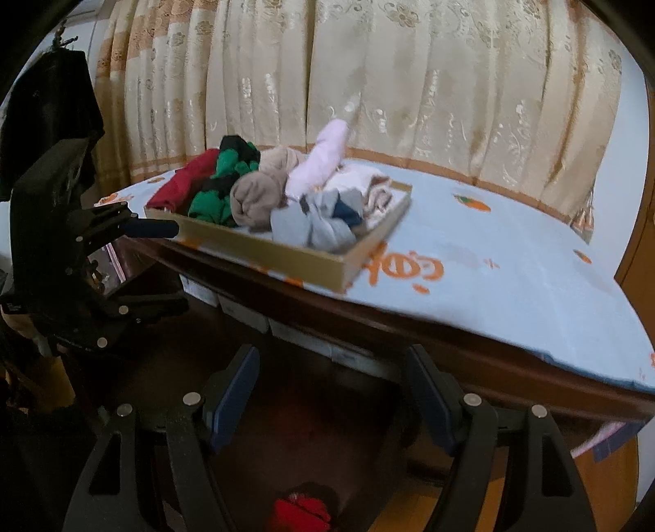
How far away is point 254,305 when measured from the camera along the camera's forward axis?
23.3 centimetres

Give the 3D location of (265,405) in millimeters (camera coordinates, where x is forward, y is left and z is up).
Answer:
(262, 76, -144)

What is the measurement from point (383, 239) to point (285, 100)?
659mm

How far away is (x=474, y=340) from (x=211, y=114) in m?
1.040

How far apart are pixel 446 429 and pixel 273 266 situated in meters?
0.171

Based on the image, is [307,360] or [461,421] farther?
[307,360]

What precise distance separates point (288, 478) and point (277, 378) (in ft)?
0.420

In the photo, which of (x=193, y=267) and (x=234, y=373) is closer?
(x=234, y=373)

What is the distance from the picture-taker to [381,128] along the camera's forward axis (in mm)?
582

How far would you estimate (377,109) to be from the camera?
54.9cm

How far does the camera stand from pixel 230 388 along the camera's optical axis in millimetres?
77

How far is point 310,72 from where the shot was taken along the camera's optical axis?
21.62 inches

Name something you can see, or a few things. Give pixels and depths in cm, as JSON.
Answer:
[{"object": "table", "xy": [511, 262], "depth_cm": 24.1}, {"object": "cardboard tray", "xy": [286, 249], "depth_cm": 18.1}]

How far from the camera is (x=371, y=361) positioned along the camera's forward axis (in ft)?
0.932

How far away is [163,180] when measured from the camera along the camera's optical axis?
52.3 centimetres

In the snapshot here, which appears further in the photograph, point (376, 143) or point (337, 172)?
point (376, 143)

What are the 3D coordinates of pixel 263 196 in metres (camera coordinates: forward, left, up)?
(0.229, 0.065, 0.083)

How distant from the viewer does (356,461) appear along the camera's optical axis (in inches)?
8.32
